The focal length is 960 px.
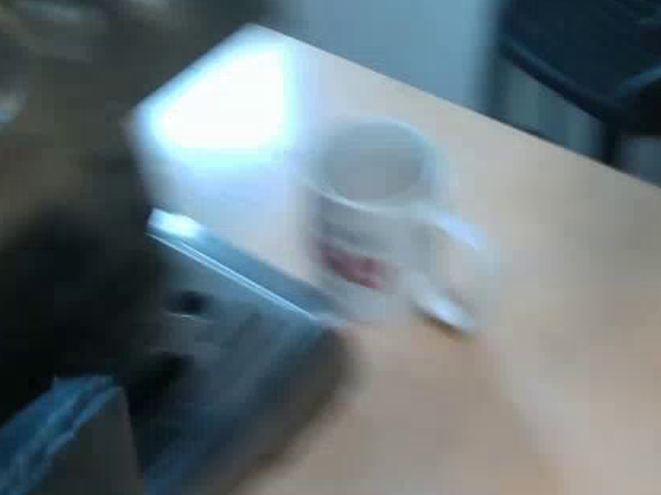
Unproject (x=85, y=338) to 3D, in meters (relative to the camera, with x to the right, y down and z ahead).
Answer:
(-0.122, 0.045, 0.496)

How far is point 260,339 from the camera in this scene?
1.629ft

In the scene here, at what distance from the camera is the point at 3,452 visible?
0.098 m

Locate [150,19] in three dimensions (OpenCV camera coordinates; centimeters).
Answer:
(-6.0, -7.6, 32.5)

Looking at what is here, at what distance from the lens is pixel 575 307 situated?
594 millimetres

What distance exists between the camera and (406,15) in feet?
5.060

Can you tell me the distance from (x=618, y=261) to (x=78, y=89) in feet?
1.359

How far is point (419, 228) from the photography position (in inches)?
20.71

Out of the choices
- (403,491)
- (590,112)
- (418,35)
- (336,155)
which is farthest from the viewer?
(418,35)

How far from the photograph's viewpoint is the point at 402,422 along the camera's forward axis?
0.532 meters

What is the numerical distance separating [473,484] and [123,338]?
0.195 meters

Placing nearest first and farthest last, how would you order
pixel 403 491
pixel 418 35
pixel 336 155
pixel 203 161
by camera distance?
pixel 403 491 → pixel 336 155 → pixel 203 161 → pixel 418 35

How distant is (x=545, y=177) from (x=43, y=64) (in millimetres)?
453

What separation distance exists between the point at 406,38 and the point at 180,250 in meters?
1.103

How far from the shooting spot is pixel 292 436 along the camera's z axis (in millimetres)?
489

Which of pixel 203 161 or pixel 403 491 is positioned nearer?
pixel 403 491

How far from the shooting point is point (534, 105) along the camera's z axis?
139.9cm

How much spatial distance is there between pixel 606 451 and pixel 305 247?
22.7 cm

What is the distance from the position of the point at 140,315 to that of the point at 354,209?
123 millimetres

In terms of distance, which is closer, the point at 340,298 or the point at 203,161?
the point at 340,298

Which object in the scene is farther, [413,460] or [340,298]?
[340,298]

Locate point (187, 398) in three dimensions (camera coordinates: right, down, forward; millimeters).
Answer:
(-68, 73, 473)

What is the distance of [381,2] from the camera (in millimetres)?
1562
